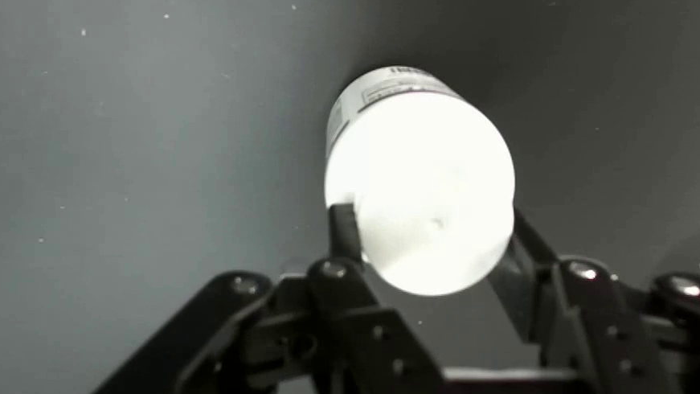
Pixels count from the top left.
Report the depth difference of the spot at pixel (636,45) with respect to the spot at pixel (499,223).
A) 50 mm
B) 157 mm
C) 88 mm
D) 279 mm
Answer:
C
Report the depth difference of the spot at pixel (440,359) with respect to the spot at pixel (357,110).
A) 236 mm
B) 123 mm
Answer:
B
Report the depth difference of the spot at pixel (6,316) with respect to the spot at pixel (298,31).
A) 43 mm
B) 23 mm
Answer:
A
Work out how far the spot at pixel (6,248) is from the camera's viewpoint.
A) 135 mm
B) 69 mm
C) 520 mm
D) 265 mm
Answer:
D
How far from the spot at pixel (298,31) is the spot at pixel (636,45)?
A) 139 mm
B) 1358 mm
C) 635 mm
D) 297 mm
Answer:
A
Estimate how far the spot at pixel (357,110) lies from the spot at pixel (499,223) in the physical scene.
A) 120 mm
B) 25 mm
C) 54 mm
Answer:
C
